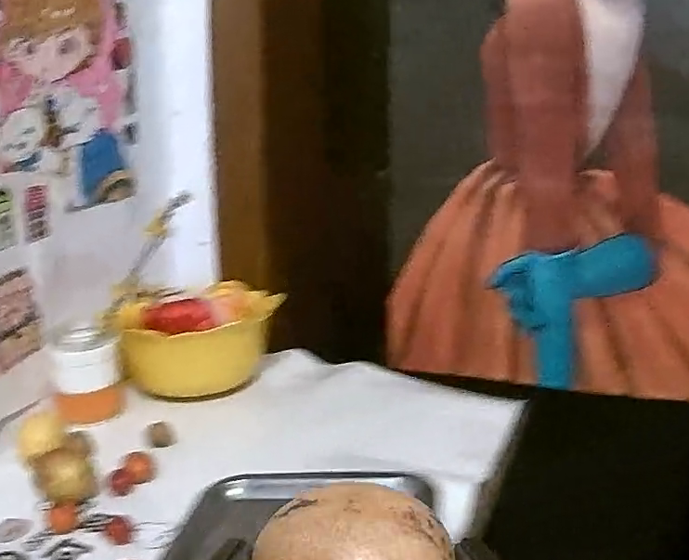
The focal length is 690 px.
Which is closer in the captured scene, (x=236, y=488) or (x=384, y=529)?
(x=384, y=529)

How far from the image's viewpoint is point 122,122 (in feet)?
2.788

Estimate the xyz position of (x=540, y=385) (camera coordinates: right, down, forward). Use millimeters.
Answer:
(314, 164, 1071)

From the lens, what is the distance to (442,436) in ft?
2.321

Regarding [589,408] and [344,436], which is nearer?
[344,436]

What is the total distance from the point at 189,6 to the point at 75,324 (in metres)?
0.459

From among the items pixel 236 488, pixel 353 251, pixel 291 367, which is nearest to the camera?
pixel 236 488

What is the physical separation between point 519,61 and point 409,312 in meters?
0.434

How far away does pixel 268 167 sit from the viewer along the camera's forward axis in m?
0.926

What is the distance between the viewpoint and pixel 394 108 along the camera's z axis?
1.055 meters

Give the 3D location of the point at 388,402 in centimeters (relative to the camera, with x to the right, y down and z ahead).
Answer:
(5.1, 14.2, 79.9)

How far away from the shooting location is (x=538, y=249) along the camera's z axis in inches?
40.47

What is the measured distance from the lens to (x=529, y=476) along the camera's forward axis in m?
1.108

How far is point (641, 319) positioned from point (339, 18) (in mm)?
658

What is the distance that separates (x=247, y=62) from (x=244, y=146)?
0.372 ft

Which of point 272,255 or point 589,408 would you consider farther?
point 589,408

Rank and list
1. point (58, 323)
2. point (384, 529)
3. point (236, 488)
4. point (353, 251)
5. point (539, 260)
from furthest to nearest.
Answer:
point (353, 251) > point (539, 260) > point (58, 323) > point (236, 488) > point (384, 529)

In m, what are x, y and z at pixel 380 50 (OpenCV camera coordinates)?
(0.054, -0.358, 1.041)

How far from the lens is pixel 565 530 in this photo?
1.105 meters

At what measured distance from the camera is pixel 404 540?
0.121m

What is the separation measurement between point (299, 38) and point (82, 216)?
0.410 m

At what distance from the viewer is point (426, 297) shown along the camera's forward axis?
1105 mm

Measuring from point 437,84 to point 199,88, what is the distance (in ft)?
1.161
